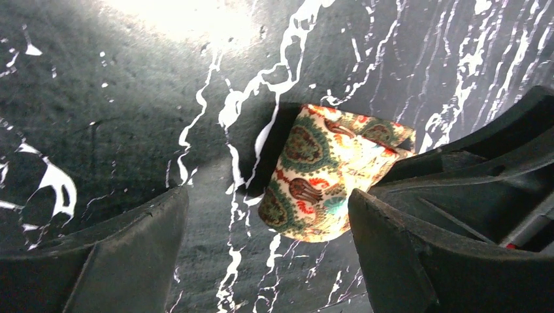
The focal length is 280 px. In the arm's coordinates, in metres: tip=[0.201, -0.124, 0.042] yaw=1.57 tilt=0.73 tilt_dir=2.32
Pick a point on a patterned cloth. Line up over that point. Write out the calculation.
Patterned cloth: at (341, 152)
Spot straight below the gripper: (240, 171)
Offset right in the image ≈ 0.038 m
Offset up in the image ≈ 0.019 m
Image right, in the arm's axes = (cos(yaw), sin(yaw)) = (cos(1.57), sin(1.57)) = (0.001, 1.000)
Image up, in the arm's axes = (-sin(yaw), cos(yaw)) = (-1.000, 0.001)
Move = offset right · image right + offset up · image up = 0.038 · (0.001, 1.000) + 0.019 · (-1.000, 0.001) = (-0.019, 0.038) m
New position = tip + move = (0.201, -0.124) + (-0.019, 0.038) = (0.182, -0.086) m
Length of the move = √((-0.019)² + 0.038²) = 0.042 m
Lined up before the move (within 0.02 m)? 0.042 ≥ 0.02, so no
